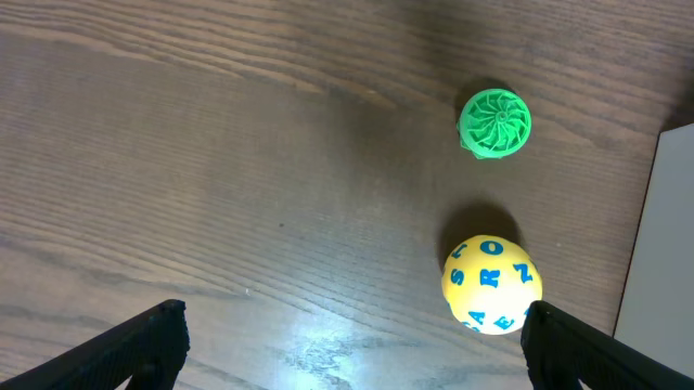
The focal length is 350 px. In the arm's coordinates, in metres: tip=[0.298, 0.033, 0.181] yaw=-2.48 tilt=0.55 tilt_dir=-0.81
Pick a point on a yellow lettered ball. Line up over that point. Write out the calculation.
Yellow lettered ball: at (492, 281)
Where the gripper would land: (362, 259)
Error right in the image ≈ 0.082 m
Error up in the image ≈ -0.007 m
Image right, in the arm's axes = (cos(yaw), sin(yaw)) = (cos(-2.48), sin(-2.48)) = (-0.789, -0.614)
Image up, in the arm's axes = (-sin(yaw), cos(yaw)) = (0.614, -0.789)
Move = error right × image right + error up × image up = 0.082 × (-0.789, -0.614) + (-0.007) × (0.614, -0.789) = (-0.069, -0.045) m
New position = tip + move = (0.298, 0.033) + (-0.069, -0.045) = (0.229, -0.012) m
Length of the move = √((-0.069)² + (-0.045)²) = 0.082 m
Lined up already (within 0.02 m)? 0.082 ≥ 0.02, so no
